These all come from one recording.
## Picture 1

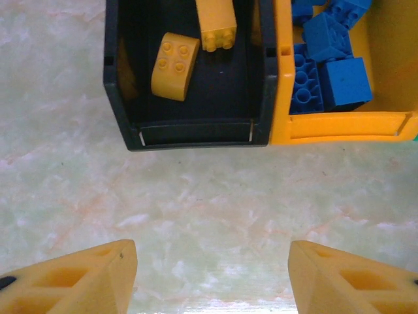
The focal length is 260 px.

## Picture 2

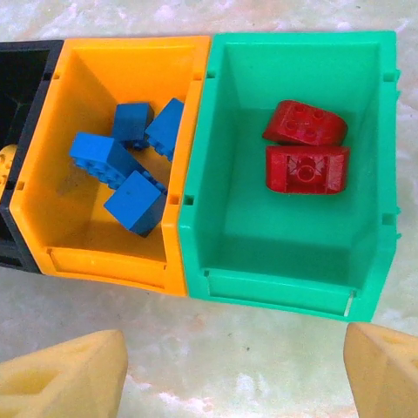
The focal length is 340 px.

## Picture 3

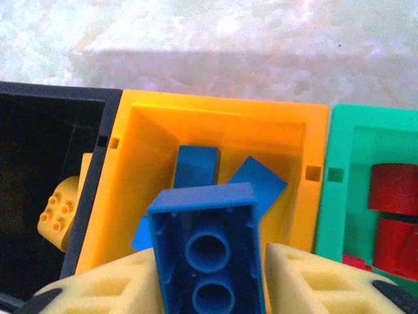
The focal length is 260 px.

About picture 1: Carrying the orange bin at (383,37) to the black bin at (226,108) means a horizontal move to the left in the frame.
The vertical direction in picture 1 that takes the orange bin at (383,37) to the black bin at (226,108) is down.
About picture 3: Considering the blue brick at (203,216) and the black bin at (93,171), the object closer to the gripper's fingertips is the blue brick.
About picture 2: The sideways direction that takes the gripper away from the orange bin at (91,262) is right.
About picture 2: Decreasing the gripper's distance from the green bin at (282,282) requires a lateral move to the right.
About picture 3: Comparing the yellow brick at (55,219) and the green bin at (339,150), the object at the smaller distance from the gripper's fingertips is the green bin.
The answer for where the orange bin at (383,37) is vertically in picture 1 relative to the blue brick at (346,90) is up.
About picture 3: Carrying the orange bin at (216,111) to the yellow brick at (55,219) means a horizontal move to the left in the frame.
